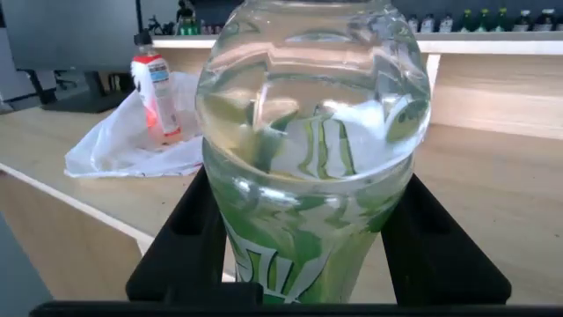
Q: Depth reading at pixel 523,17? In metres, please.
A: It's 1.446 meters away.
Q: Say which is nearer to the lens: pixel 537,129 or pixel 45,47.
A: Pixel 537,129.
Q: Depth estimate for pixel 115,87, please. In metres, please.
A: Depth: 0.958 meters.
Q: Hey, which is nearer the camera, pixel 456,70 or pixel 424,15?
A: I'd say pixel 456,70.
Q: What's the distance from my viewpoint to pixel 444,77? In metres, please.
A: Somewhere near 0.522 meters.
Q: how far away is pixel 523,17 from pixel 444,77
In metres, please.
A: Looks like 1.423 meters.
